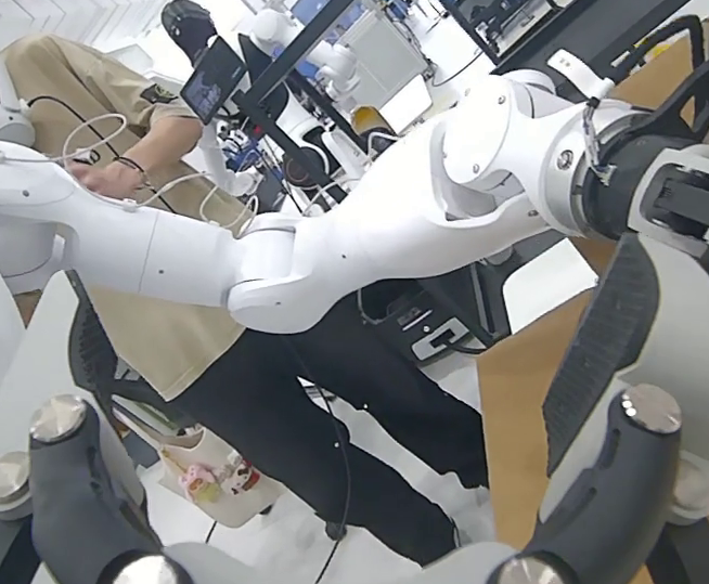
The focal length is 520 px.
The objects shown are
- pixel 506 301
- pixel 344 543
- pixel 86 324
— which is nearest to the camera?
pixel 86 324

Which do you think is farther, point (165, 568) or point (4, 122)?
point (4, 122)

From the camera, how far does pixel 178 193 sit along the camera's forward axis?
98.9cm

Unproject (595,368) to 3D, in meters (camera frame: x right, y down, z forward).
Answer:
(0.040, 0.013, 0.087)

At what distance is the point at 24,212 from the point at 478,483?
50.97 inches

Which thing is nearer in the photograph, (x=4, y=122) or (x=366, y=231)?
(x=366, y=231)

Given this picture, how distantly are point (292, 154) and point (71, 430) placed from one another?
0.903 metres

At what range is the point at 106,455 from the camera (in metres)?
0.082

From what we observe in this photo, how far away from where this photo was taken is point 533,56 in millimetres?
928

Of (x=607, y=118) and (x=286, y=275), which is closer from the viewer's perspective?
(x=607, y=118)

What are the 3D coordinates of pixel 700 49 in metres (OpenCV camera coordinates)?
(0.174, -0.118, 0.236)

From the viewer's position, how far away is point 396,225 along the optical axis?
1.338ft

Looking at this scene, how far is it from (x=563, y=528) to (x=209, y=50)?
1599 millimetres

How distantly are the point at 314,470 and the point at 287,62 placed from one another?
2.498 ft

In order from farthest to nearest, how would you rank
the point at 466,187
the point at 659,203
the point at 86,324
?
the point at 466,187 > the point at 659,203 > the point at 86,324

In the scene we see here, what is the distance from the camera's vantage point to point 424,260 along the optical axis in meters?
0.413

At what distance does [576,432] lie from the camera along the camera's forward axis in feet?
0.275

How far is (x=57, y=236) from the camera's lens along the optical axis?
20.82 inches

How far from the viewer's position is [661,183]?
0.694 feet

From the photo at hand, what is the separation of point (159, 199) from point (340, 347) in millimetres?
473

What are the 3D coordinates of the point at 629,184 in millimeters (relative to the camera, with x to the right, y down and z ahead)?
(133, -49, 241)

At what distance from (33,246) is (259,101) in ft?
1.508

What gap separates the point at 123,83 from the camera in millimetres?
959
